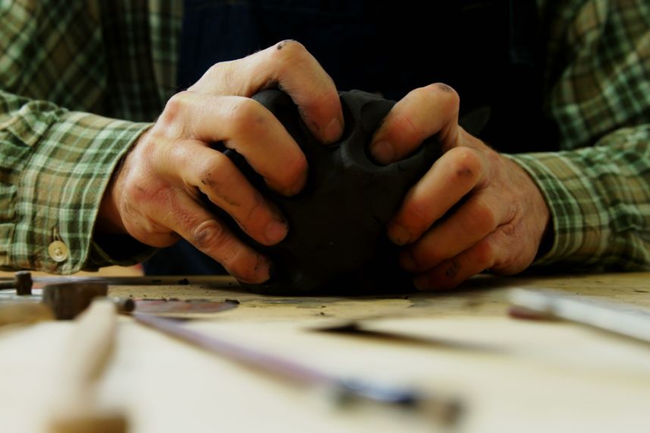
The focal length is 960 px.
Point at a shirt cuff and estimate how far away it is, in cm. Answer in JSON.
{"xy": [71, 195], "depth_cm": 51.7}
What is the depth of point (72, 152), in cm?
53.3
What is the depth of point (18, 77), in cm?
67.0
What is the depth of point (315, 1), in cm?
68.7
